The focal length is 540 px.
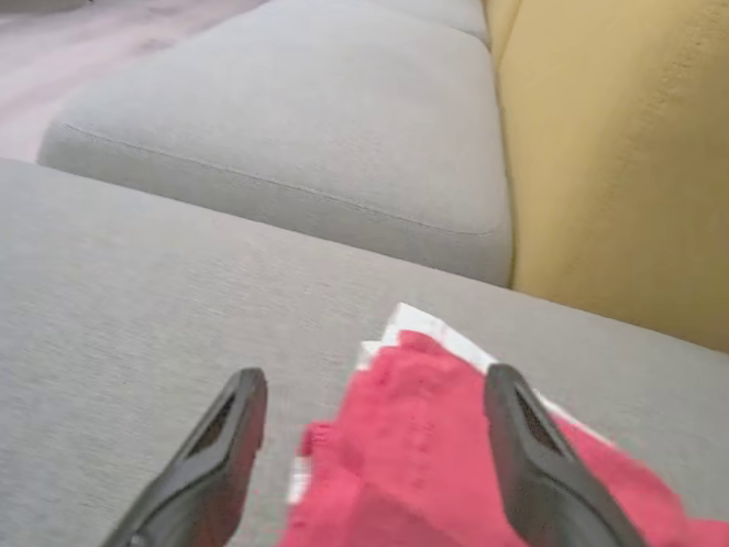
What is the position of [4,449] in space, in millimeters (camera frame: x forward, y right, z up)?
(226, -154, -75)

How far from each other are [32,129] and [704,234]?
1326 mm

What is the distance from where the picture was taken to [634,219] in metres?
0.48

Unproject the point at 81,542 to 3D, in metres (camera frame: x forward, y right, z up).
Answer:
(0.204, -0.109, -0.103)

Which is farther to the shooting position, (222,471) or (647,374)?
(647,374)

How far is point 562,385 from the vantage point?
338mm

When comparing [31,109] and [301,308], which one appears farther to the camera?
[31,109]

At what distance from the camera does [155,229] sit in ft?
1.25

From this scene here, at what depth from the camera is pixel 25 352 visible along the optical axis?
0.878 feet

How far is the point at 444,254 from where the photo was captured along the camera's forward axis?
57.5 cm

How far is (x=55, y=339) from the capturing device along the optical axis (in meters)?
0.28

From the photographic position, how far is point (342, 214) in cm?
56.7

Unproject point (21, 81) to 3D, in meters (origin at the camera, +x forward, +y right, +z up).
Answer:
(1.418, -0.900, 0.502)

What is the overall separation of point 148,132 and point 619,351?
50.3 cm

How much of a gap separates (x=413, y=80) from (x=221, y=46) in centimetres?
28.7

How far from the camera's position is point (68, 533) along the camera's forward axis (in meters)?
0.20

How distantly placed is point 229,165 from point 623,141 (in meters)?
0.38

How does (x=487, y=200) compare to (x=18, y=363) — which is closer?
(x=18, y=363)

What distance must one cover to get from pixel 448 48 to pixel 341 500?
106.3 cm

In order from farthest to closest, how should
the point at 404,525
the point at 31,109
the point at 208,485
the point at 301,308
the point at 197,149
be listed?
the point at 31,109
the point at 197,149
the point at 301,308
the point at 404,525
the point at 208,485

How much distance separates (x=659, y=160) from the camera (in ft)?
1.49

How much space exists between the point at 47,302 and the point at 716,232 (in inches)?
20.02

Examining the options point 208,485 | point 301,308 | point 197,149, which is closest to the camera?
point 208,485
